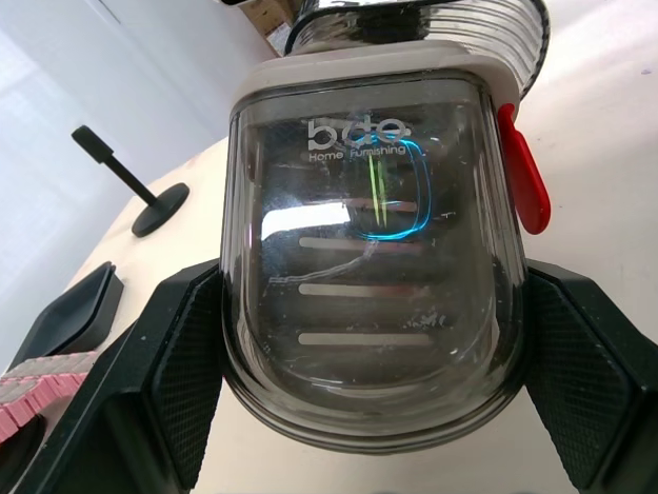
The spot at pixel (324,440) sits 8 cm from the camera.
The camera's distance to the spot at pixel (118,172) comes out to 55 cm.
In camera coordinates, the spot at pixel (540,338) has a depth of 8 cm.
The scene depth at the spot at pixel (604,70) is 22 cm.
Measured in 3D, the distance from the spot at pixel (298,131) to the spot at pixel (540,338) is 7 cm.
The distance from the camera to the spot at pixel (495,79) is 9 cm.
